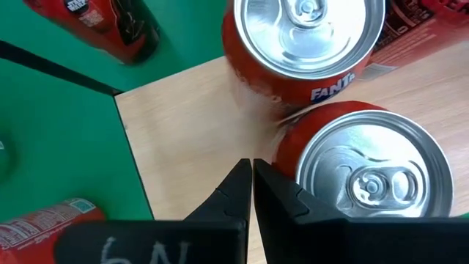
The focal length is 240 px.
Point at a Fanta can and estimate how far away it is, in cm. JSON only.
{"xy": [308, 30], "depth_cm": 8.7}
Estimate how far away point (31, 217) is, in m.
0.186
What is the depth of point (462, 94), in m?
0.200
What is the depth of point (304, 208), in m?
0.063
